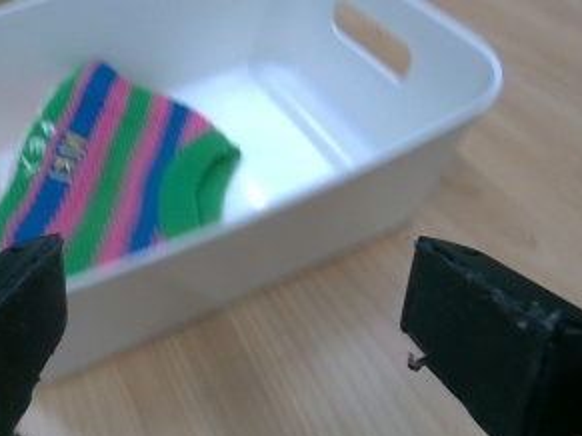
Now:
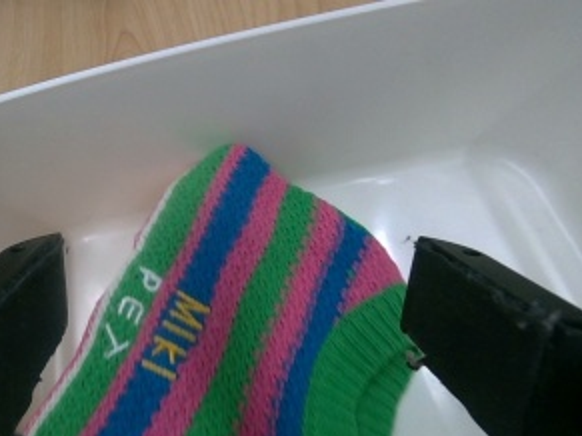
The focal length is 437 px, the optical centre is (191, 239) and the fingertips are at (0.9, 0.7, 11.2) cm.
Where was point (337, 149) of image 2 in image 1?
[163, 67]
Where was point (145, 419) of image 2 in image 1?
[55, 203]
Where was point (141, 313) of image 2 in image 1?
[44, 146]
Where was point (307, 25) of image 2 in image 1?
out of view
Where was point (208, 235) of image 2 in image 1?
[82, 105]
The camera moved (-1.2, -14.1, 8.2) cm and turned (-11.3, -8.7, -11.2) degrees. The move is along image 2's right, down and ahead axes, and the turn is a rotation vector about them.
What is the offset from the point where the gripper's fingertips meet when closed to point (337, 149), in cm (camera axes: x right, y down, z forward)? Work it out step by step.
Same point in image 1: (163, 67)
Lens distortion: small
Without the rotation = (163, 67) rotated by (11.3, 8.7, 11.2) degrees = (277, -40)
Parallax in y = -40 - 149 = -189 px
Pixels from centre = -40 - 239 = -279 px
Depth = (focal length * move down - pixels from centre * move ahead) / parallax = (437 * (-14.1) - (-279) * 8.2) / (-189) = (-6161.7 - (-2287.8)) / (-189) = -3873.9 / (-189) = 20.5 cm
Right of the camera = (x - centre x) * depth / focal length = (337 - 191) * 20.5 / 437 = 6.8 cm
Down from the camera = (y - centre y) * depth / focal length = (149 - 239) * 20.5 / 437 = -4.2 cm
From the fingertips = (right, down, depth) - fingertips = (6.8, -4.2, 20.5) - (0.9, 0.7, 11.2) = (5.9, -4.9, 9.3) cm
Between the fingers? no
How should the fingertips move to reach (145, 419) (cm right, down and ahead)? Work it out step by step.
Same point in image 1: (55, 203)
Lens distortion: small
Without the rotation = (55, 203) rotated by (11.3, 8.7, 11.2) degrees = (139, 97)
Parallax in y = 97 - 419 = -322 px
Pixels from centre = 97 - 239 = -142 px
Depth = (focal length * move down - pixels from centre * move ahead) / parallax = (437 * (-14.1) - (-142) * 8.2) / (-322) = (-6161.7 - (-1164.4)) / (-322) = -4997.3 / (-322) = 15.5 cm
Right of the camera = (x - centre x) * depth / focal length = (145 - 191) * 15.5 / 437 = -1.6 cm
Down from the camera = (y - centre y) * depth / focal length = (419 - 239) * 15.5 / 437 = 6.4 cm
From the fingertips = (right, down, depth) - fingertips = (-1.6, 6.4, 15.5) - (0.9, 0.7, 11.2) = (-2.5, 5.7, 4.3) cm
Between the fingers? no
